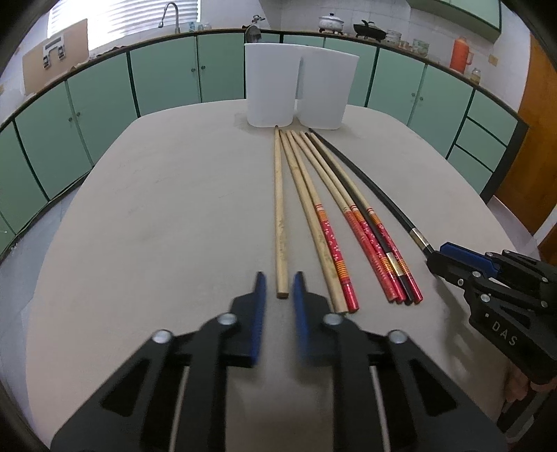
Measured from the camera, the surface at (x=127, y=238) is 142 millimeters away.
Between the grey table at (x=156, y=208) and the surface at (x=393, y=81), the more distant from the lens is the surface at (x=393, y=81).
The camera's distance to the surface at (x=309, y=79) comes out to 228 millimeters.
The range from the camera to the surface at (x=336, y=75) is 219 millimeters.
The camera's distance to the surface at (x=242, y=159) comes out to 218 millimeters.
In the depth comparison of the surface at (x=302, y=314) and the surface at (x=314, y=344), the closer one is the surface at (x=314, y=344).
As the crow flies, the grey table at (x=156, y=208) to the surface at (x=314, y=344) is 165 millimeters.
